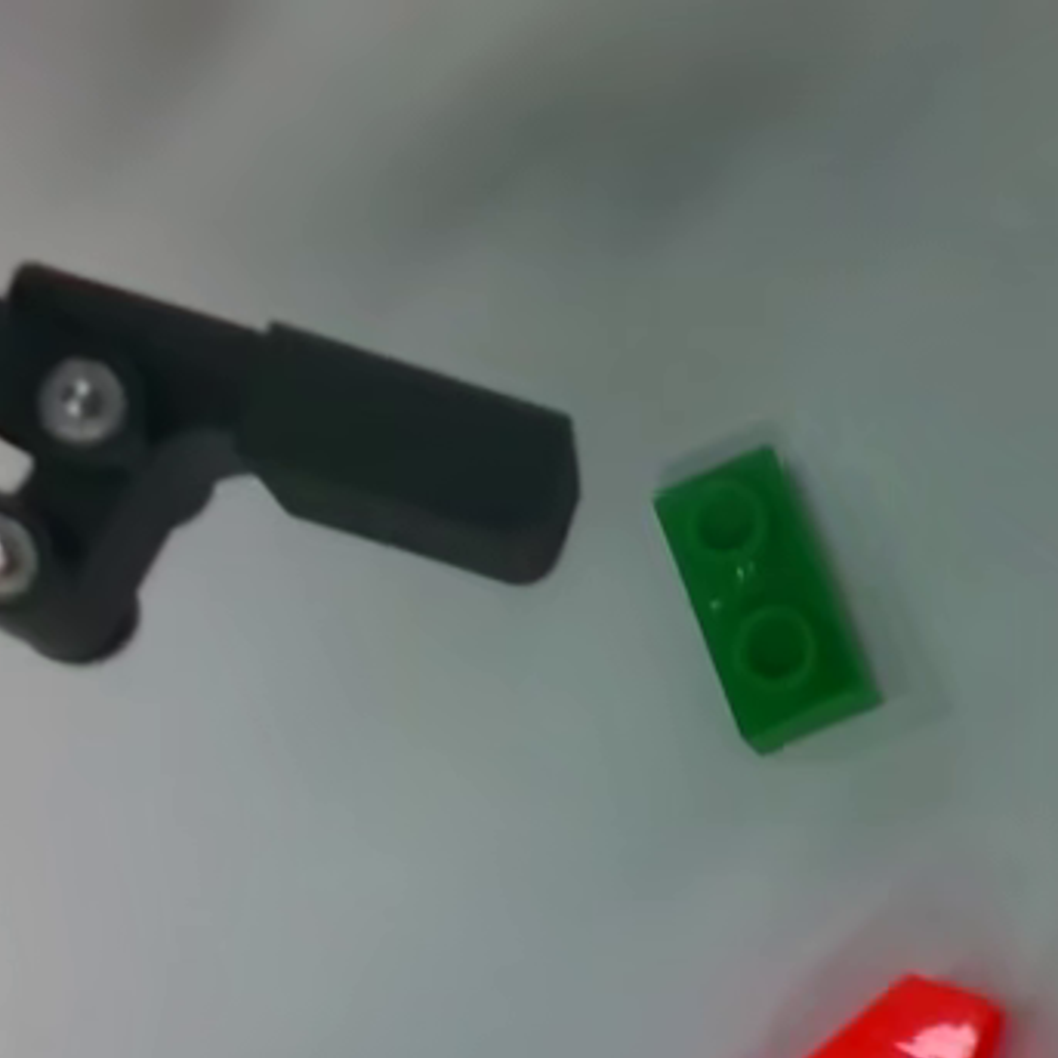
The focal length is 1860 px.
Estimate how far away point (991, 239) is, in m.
0.22
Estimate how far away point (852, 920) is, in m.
0.21
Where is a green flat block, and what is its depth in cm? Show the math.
Location: (763, 596)
Endpoints: (714, 464), (817, 729)
Apparent size = sqrt((817 - 714)^2 + (729 - 464)^2) = 284 px
Actual size: about 3.3 cm
Distance = focal length * actual size / apparent size = 1860 * 3.3 / 284 = 21.6 cm
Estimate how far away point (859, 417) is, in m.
0.22
